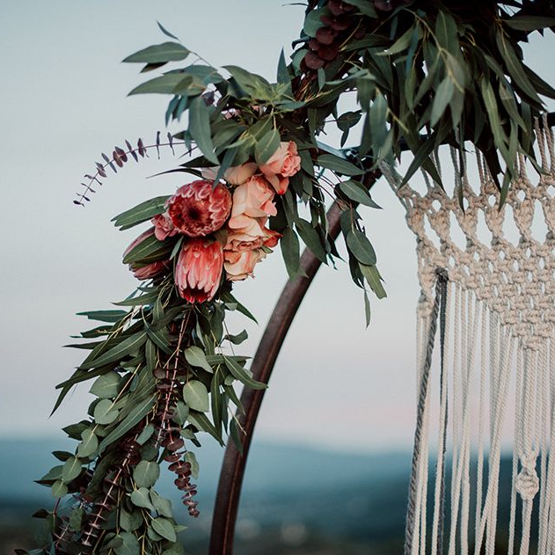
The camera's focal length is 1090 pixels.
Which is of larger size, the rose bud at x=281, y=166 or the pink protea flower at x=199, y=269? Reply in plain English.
Larger one: the pink protea flower.
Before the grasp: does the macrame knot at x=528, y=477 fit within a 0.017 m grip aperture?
no
